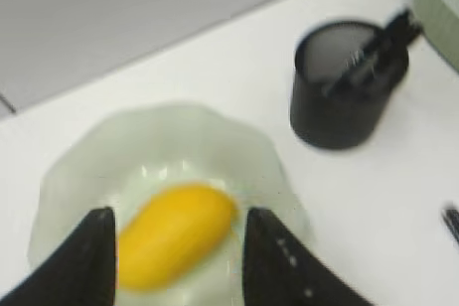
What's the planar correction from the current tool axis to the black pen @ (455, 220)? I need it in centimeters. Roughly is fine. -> 22 cm to the right, 14 cm down
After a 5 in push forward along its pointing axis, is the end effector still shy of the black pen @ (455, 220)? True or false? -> true
